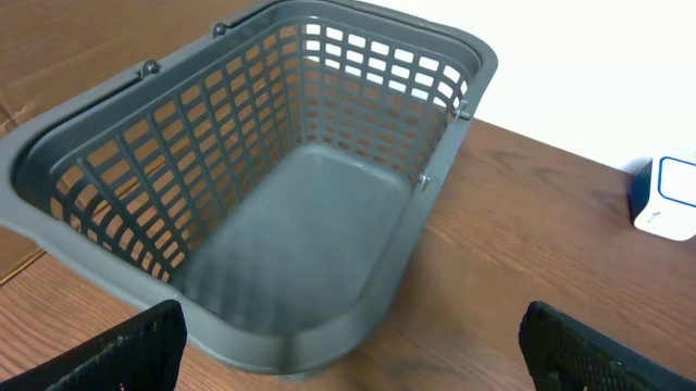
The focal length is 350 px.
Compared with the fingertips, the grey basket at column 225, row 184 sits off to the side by 176mm to the left.
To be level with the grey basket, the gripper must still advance 382mm.
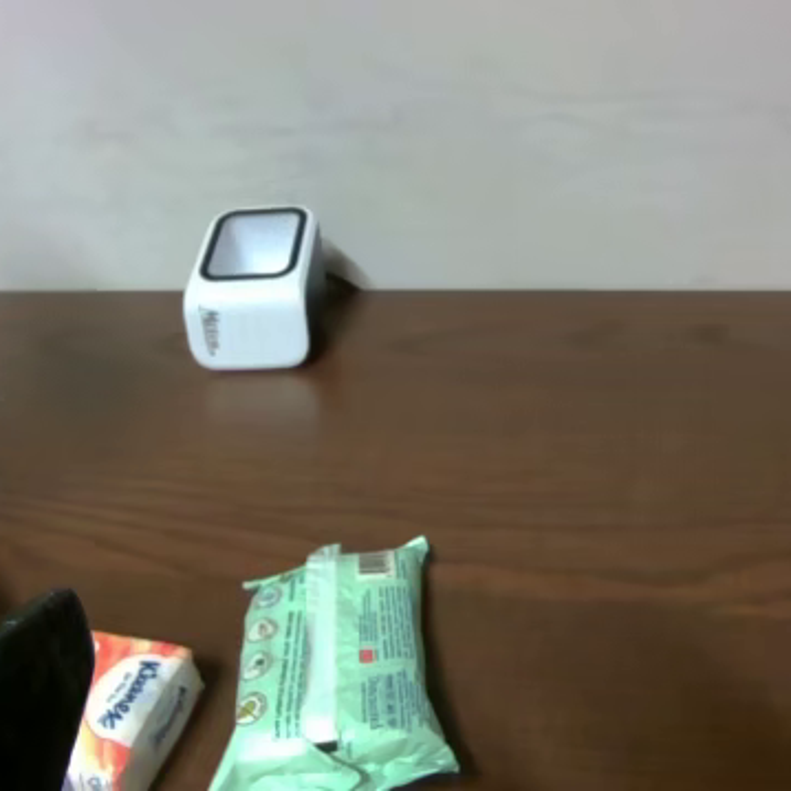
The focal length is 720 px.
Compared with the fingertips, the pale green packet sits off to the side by 34mm to the left.
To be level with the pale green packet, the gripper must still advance 95mm.
